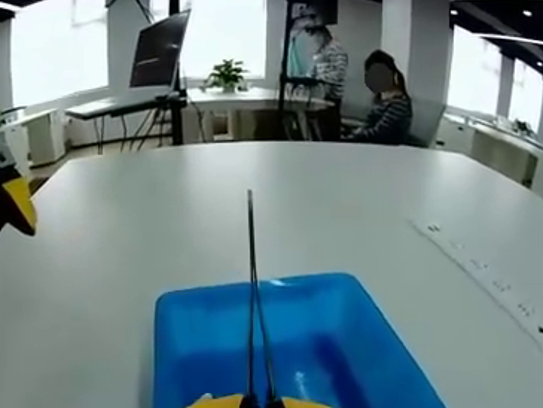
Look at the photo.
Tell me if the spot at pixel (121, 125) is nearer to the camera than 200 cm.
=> No
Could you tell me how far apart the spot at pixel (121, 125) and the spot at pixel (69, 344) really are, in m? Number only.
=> 4.504
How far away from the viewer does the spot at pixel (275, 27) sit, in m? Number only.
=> 3.992
